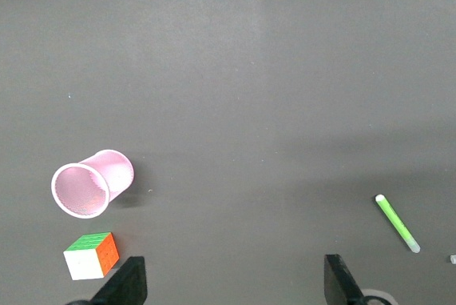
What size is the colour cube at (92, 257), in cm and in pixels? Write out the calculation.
True size ≈ 8.9 cm
Edge pixels: (85, 234), (98, 278)
Size in the image = √((98 − 85)² + (278 − 234)²) = 46 px
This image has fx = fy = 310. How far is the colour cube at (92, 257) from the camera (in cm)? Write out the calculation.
Depth = focal length × true size ÷ size in the image = 310 × 8.9 ÷ 46 = 60.0 cm
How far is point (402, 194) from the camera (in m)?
0.538
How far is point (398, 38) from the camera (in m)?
0.469
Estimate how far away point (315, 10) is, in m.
0.466
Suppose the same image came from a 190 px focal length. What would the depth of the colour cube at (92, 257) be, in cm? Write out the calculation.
Depth = focal length × true size ÷ size in the image = 190 × 8.9 ÷ 46 = 36.8 cm
